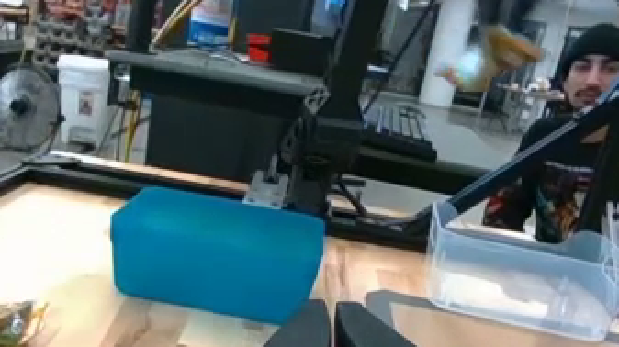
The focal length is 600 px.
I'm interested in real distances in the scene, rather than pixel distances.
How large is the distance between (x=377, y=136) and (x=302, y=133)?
94.0 centimetres

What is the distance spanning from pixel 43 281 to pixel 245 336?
195 mm

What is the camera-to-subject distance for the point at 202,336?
19.14 inches

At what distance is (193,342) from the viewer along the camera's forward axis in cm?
47.7

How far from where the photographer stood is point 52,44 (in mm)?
3658

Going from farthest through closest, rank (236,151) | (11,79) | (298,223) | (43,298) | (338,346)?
(11,79) > (236,151) > (298,223) > (43,298) > (338,346)

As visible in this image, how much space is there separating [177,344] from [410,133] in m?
1.372

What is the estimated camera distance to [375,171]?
1.700m

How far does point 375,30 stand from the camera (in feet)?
2.230

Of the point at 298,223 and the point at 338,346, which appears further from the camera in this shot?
the point at 298,223

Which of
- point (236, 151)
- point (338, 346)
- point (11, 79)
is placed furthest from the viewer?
point (11, 79)

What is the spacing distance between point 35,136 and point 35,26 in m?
0.718

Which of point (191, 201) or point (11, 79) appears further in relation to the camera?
point (11, 79)

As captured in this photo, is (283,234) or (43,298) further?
(283,234)

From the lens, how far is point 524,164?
93.1 cm

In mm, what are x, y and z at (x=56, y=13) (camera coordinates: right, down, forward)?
(-1550, -972, 3622)

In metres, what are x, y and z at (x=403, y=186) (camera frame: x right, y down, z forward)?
(0.261, 0.039, 1.704)

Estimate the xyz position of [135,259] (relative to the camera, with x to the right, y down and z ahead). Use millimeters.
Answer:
(-158, 78, 524)

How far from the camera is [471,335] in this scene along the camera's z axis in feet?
1.958

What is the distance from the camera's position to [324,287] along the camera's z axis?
2.174 ft

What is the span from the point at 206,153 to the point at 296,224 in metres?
1.427

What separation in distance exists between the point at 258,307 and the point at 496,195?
0.569m

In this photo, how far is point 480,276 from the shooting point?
0.669 meters
